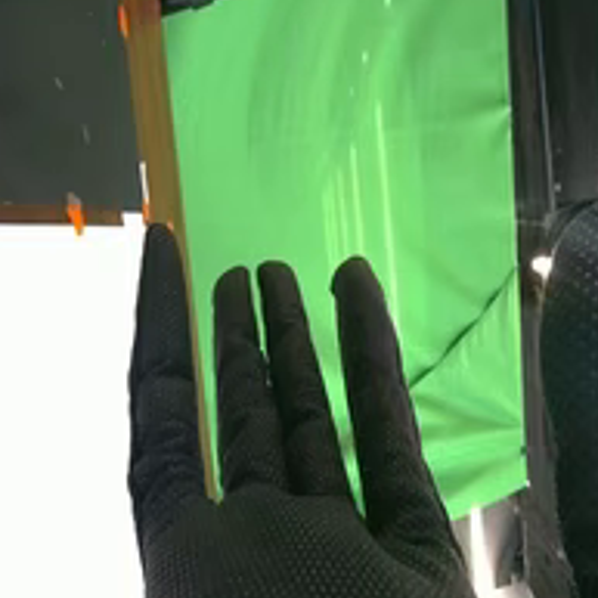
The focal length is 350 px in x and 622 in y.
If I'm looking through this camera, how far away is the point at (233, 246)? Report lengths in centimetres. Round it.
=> 133 centimetres
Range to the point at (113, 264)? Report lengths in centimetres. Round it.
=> 30 centimetres
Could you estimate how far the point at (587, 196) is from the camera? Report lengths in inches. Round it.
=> 94 inches
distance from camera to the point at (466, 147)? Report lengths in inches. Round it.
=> 54 inches
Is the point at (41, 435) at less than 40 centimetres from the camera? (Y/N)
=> Y
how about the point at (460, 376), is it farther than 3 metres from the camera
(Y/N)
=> N
